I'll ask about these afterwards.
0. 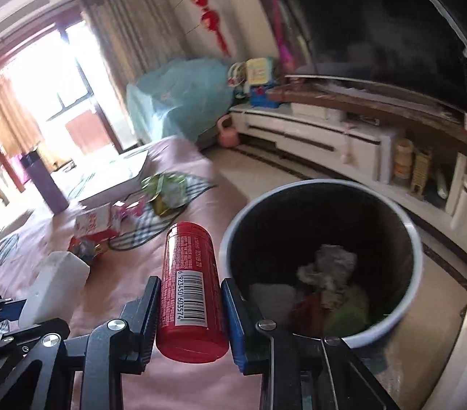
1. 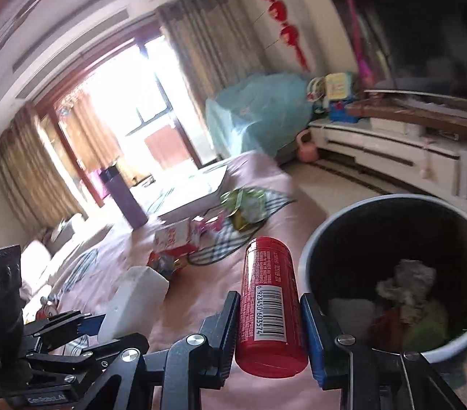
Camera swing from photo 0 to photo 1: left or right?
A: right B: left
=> B
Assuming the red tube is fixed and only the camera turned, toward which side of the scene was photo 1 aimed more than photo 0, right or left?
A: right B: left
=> B
